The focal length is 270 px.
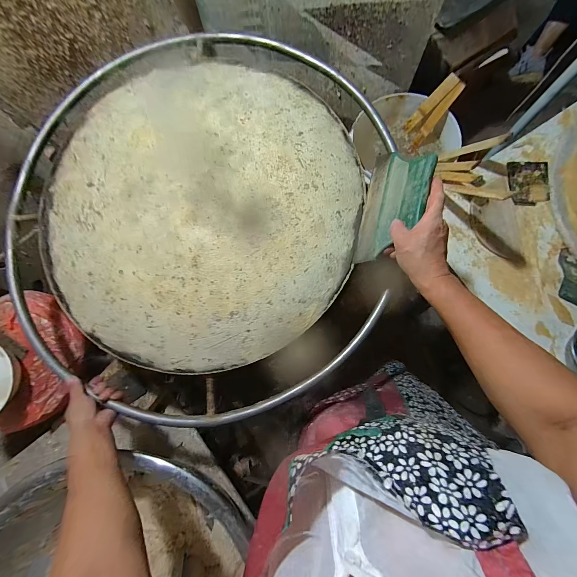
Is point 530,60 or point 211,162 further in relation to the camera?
point 530,60

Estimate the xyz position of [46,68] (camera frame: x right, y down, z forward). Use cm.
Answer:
(-56.7, -51.7, 63.7)

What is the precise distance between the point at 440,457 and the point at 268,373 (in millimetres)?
807

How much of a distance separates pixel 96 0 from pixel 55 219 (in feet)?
1.657

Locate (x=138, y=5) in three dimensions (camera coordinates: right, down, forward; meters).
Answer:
(-0.362, -0.681, 0.654)

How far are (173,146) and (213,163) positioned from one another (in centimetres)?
9.3

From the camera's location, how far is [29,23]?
570mm

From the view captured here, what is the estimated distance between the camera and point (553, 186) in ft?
2.205

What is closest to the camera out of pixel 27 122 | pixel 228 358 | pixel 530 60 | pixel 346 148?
pixel 228 358

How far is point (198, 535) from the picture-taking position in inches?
24.07

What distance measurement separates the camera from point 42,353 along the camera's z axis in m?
0.514

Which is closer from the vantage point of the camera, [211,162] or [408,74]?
[211,162]

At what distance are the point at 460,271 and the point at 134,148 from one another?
0.773 metres

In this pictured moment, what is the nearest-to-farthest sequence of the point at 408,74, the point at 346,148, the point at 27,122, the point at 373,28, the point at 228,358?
the point at 228,358 → the point at 346,148 → the point at 27,122 → the point at 373,28 → the point at 408,74

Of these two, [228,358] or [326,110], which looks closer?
[228,358]

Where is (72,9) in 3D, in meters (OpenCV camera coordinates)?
(-0.470, -0.608, 0.590)

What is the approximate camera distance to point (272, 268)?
0.503 metres

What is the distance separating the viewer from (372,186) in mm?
489

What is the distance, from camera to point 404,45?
2.337 ft

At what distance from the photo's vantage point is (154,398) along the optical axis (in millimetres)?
642

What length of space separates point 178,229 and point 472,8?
4.311 feet

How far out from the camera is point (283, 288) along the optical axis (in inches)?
19.57

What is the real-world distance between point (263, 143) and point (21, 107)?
0.630 metres
